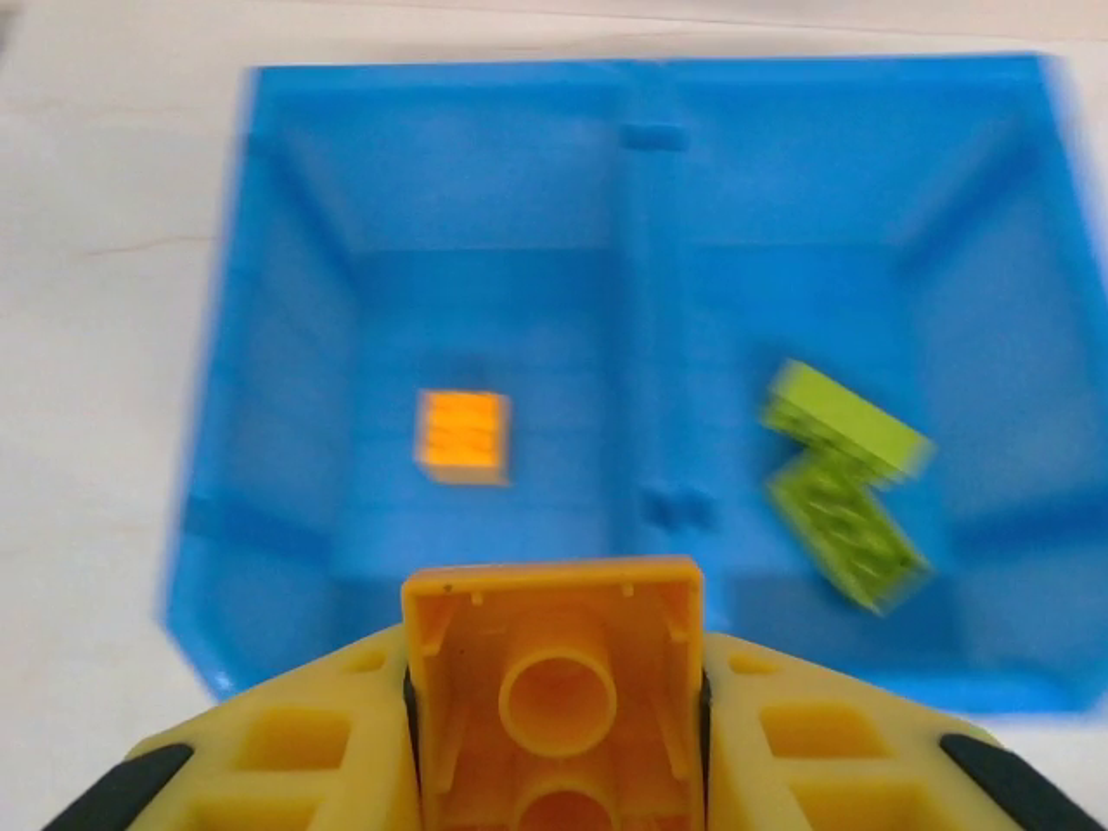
**Viewed from the camera, which direction does the small green lego at (x=814, y=407) move if it trades places with the orange lego at (x=556, y=674): right or left?**
Left

**If the image were wrongly displayed as its mirror image, which way would one look from the small green lego at (x=814, y=407) to find the orange lego at (x=556, y=674), right or left?**
Right

**Reading the picture as a north-up map, is the small green lego at (x=814, y=407) further south than the orange lego at (x=556, y=674)?**
No

**A robot reported the small green lego at (x=814, y=407) as the more distant object compared with the orange lego at (x=556, y=674). Was that report accurate?**
Yes

